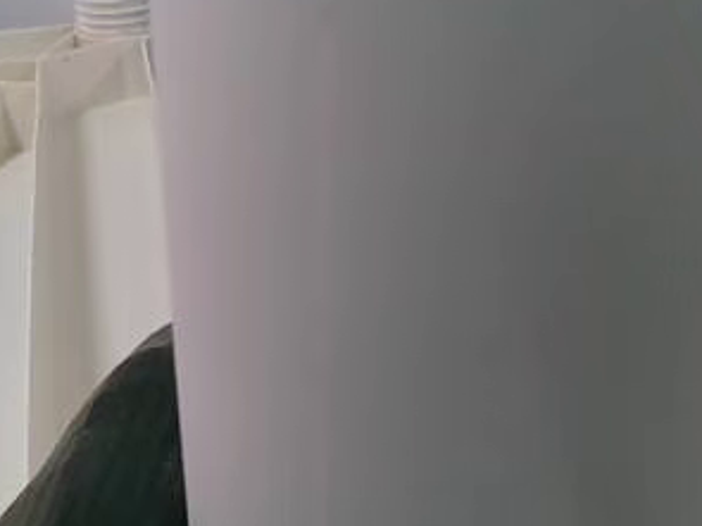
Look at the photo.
**Question:** Is pixel (105, 389) or pixel (534, 41) the nearer one?
(1) pixel (105, 389)
(2) pixel (534, 41)
**Answer:** (2)

**Question:** I'm wondering how far pixel (672, 184) is from pixel (141, 474).
(1) 37 millimeters
(2) 66 millimeters
**Answer:** (1)

**Question:** If you measured from the camera, would pixel (548, 153) or pixel (32, 44) be closer?
(1) pixel (548, 153)
(2) pixel (32, 44)
**Answer:** (1)

**Question:** how far away is pixel (141, 474) from the camera in this shot
(1) 62 millimeters
(2) 33 millimeters
(3) 17 millimeters
**Answer:** (1)

